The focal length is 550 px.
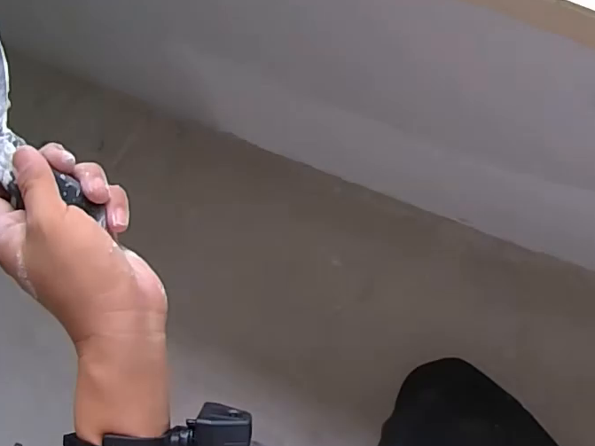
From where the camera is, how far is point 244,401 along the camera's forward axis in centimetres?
79.2

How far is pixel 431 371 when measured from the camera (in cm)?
63.0

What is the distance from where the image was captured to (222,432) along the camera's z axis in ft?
0.907

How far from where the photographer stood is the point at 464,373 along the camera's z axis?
61.6 centimetres
